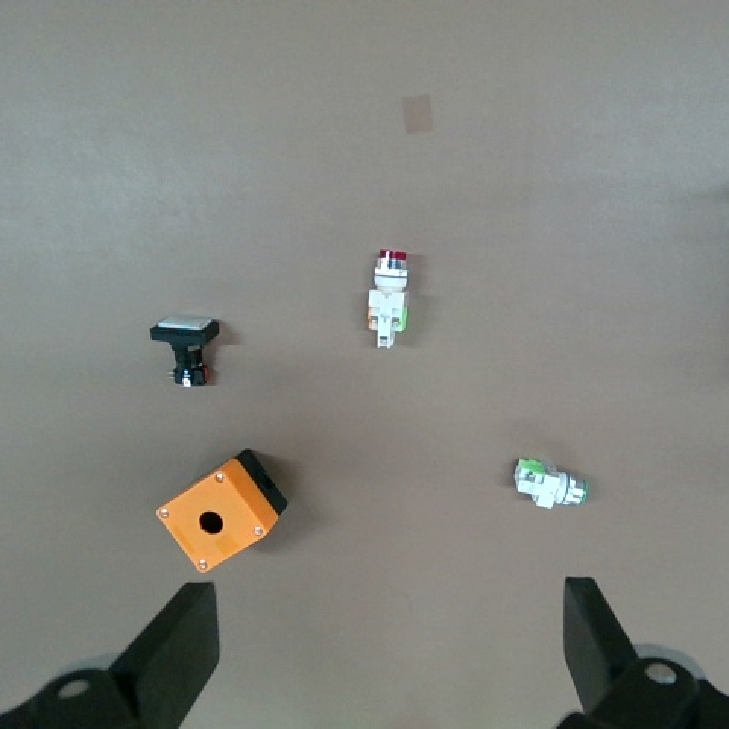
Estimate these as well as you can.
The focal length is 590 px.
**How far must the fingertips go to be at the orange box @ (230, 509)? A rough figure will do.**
Roughly 39 centimetres.

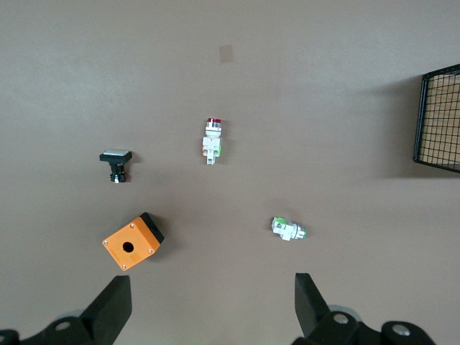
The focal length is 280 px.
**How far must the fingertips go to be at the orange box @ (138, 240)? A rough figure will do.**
Roughly 39 centimetres.

